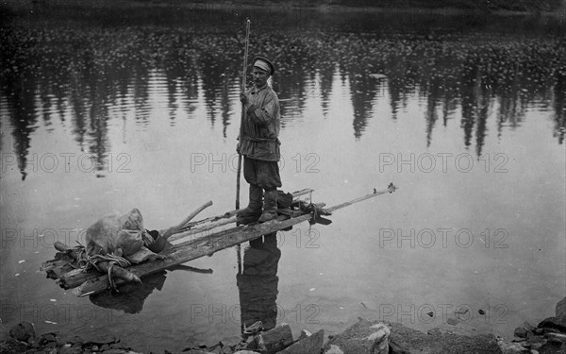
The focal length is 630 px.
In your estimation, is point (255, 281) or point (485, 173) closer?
point (255, 281)

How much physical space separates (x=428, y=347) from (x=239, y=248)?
4004 mm

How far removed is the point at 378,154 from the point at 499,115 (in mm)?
6244

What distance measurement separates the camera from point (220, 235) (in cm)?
984

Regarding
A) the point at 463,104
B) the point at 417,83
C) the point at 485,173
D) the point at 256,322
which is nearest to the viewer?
the point at 256,322

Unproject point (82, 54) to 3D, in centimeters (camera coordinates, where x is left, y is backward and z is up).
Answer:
(925, -2927, 566)

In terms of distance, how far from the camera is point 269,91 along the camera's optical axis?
32.5 feet

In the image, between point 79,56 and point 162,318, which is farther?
point 79,56

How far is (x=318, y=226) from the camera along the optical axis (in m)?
11.1

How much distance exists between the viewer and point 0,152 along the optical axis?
1437 cm

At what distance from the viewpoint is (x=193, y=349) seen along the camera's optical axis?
6969mm

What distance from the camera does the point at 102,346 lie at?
7.05m

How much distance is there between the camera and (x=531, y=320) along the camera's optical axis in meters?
8.08

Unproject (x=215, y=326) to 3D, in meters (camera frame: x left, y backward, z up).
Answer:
(0.81, -7.66, -1.80)

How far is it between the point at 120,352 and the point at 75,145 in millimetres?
9502

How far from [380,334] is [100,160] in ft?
30.4

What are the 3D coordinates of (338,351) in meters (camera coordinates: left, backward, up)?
(-0.56, -6.43, -1.77)

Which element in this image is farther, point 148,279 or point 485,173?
point 485,173

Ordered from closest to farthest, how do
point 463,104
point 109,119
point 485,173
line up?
point 485,173 < point 109,119 < point 463,104

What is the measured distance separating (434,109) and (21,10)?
1492 inches

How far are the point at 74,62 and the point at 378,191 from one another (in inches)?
736

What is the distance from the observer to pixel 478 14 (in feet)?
187

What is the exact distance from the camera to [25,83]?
73.9 feet
